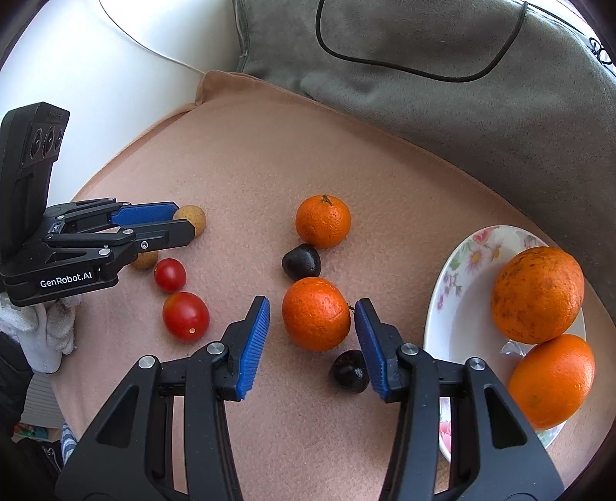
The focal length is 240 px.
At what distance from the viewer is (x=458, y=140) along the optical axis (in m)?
0.15

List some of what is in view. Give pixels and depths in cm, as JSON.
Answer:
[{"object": "floral plate", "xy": [458, 305], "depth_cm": 12.1}, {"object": "mandarin", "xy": [315, 314], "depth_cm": 10.6}]

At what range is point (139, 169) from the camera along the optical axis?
227 millimetres

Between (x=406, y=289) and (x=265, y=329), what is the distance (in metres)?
0.09

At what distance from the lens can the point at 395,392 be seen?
6.1 centimetres

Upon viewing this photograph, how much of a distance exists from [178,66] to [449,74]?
33.5 cm

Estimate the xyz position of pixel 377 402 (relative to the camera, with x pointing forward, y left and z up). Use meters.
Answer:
(0.112, -0.039, -0.093)

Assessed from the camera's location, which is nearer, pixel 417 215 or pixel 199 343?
pixel 199 343

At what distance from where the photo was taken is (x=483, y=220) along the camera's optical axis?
6.54 inches

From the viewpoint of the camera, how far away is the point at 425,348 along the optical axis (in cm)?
9.7

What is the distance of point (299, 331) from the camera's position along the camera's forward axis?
108 millimetres

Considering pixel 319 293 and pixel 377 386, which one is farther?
pixel 319 293

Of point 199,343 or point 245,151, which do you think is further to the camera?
point 245,151

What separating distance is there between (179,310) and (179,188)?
13.3 cm

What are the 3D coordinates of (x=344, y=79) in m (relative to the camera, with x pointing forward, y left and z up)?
(0.206, -0.036, 0.173)

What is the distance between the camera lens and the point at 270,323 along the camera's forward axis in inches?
5.53

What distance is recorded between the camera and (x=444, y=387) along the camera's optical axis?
6.1cm

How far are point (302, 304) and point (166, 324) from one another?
0.09m
